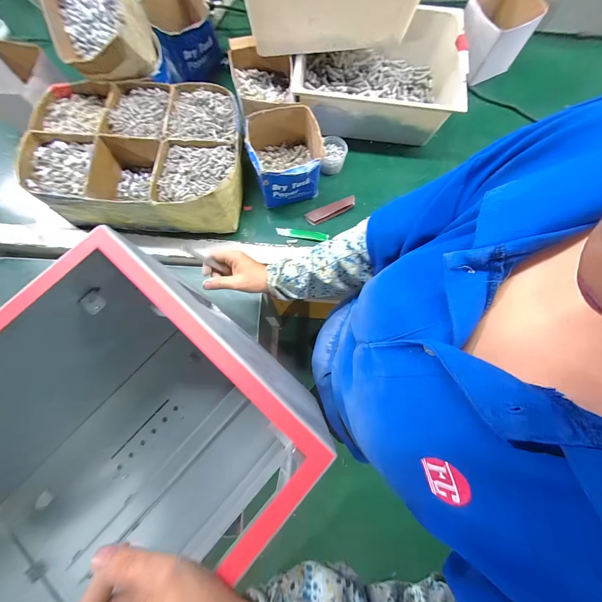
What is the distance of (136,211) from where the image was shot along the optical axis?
484 millimetres

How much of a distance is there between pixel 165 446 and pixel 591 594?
1.803ft

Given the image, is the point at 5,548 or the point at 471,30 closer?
the point at 5,548

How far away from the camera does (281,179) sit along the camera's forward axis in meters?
0.506

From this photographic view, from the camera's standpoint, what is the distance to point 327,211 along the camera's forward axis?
0.582m

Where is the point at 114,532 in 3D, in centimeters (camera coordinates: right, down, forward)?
(-31.9, 39.6, 44.4)

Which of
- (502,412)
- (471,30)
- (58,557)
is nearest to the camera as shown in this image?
(502,412)

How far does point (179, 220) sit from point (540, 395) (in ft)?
1.867

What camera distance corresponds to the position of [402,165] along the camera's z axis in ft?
2.043

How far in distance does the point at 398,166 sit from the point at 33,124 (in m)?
0.780

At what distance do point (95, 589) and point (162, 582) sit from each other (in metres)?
0.041

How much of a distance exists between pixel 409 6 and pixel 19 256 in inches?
37.11

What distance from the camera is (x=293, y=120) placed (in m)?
0.533

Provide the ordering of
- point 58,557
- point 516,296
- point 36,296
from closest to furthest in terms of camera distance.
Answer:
point 516,296 → point 36,296 → point 58,557

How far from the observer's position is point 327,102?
0.541m

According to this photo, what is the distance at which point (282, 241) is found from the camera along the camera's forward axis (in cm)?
57.6

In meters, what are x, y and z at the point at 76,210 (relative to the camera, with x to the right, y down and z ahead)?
(-0.435, -0.176, 0.502)

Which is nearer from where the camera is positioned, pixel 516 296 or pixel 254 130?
pixel 516 296

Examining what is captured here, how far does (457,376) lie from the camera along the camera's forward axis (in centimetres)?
16.2

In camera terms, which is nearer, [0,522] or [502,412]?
[502,412]

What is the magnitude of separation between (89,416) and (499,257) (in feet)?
2.187

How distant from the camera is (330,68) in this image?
1.955ft

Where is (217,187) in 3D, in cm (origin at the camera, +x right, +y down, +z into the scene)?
(-15.3, -20.9, 47.8)
